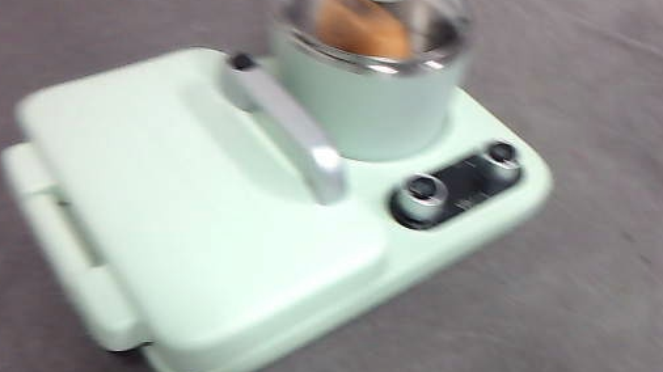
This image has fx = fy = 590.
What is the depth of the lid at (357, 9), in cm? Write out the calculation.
True size ≈ 15.3 cm
Endpoints: (273, 9), (469, 9)
Size in the image = 469 - 273 = 196 px
Distance = focal length * true size / size in the image = 590 * 15.3 / 196 = 46.1 cm
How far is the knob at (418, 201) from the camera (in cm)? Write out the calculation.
True size ≈ 4.0 cm
Endpoints: (406, 218), (438, 178)
Size in the image = sqrt((438 - 406)^2 + (218 - 178)^2) = 51 px
Distance = focal length * true size / size in the image = 590 * 4.0 / 51 = 46.3 cm
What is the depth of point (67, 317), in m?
0.42
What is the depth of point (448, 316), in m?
0.47
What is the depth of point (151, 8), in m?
0.66
